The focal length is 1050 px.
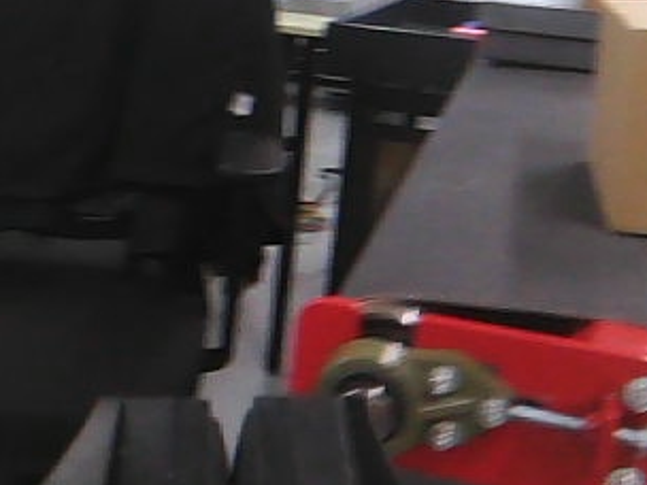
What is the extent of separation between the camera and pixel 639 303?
0.687 meters

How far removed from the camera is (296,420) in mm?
98

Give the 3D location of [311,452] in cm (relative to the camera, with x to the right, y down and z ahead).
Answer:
(-0.1, 1.8, 9.4)

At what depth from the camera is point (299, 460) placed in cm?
9.3

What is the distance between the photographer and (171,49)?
4.619ft

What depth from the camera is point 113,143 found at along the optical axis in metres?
1.464

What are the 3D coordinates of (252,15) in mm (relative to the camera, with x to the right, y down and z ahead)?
(-97, -311, 1427)

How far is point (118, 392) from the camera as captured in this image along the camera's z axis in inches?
49.00

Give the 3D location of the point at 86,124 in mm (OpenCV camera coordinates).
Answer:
(-328, -162, 1427)

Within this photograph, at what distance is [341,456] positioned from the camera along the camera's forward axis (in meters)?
0.094

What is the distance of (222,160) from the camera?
4.621ft

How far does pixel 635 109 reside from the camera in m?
0.790
